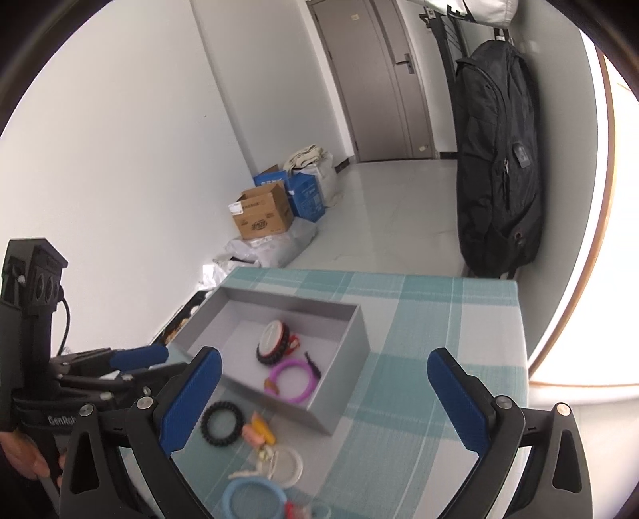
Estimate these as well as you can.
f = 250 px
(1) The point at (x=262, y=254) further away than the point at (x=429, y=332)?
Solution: Yes.
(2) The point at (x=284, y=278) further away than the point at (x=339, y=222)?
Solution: No.
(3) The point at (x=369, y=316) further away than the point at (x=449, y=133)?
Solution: No.
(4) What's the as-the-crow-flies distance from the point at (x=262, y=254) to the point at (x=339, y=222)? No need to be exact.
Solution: ~51 centimetres.
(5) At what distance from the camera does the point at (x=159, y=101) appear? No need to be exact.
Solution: ~72 centimetres.
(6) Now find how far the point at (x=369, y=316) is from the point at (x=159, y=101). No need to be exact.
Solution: ~126 centimetres.
